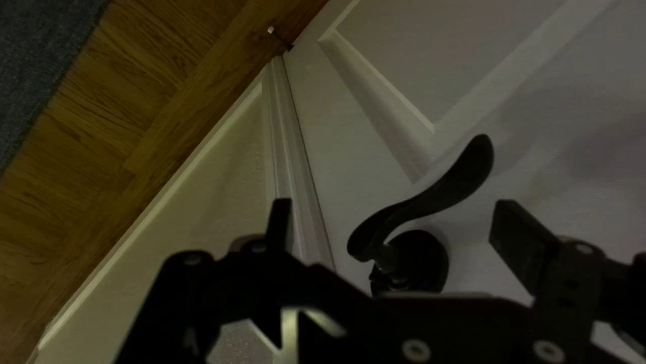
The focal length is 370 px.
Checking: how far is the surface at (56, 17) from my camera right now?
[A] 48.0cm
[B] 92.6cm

B

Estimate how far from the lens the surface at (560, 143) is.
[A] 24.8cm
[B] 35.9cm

A

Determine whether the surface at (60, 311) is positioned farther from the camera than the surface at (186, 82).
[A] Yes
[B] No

A

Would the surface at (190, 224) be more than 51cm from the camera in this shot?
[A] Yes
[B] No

A

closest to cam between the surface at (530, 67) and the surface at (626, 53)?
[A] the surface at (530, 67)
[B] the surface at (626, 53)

B

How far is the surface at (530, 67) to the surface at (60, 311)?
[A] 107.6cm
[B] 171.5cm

B

